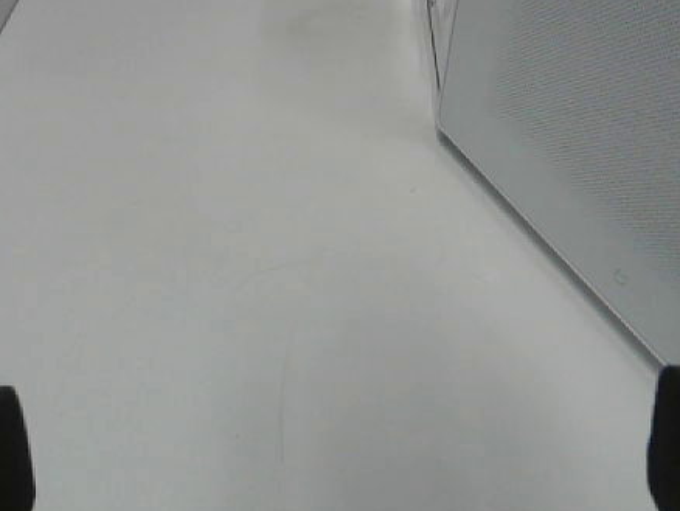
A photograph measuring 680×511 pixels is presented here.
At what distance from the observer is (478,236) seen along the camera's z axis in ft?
1.601

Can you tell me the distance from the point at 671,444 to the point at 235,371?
0.325 m

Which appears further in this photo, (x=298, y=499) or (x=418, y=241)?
(x=418, y=241)

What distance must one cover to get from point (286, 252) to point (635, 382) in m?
0.213

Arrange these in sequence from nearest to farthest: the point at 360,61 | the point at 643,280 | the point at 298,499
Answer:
the point at 298,499 < the point at 643,280 < the point at 360,61

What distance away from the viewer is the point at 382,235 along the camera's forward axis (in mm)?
488

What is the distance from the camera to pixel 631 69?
14.26 inches

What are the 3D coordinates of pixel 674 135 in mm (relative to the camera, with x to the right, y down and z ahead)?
(153, -55, 354)

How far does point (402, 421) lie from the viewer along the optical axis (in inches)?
15.87

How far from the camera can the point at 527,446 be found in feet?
1.297

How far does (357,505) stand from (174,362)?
12.7cm

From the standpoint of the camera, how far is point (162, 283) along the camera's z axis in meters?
0.460

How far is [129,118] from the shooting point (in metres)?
0.559

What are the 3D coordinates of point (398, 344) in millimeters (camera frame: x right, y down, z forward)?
(33, 50, 434)

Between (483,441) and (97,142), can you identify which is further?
(97,142)

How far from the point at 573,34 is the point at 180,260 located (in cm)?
25.9

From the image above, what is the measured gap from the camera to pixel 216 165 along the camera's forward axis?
0.528 m

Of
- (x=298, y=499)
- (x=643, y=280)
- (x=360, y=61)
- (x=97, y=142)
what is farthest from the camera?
(x=360, y=61)

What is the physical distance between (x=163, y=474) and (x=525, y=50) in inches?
11.69

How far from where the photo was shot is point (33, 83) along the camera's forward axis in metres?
0.585

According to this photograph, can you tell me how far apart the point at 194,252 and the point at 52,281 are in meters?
0.085

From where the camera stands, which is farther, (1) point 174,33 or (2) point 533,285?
(1) point 174,33

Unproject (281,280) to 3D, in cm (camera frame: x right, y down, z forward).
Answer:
(-3.5, 1.5, 46.2)
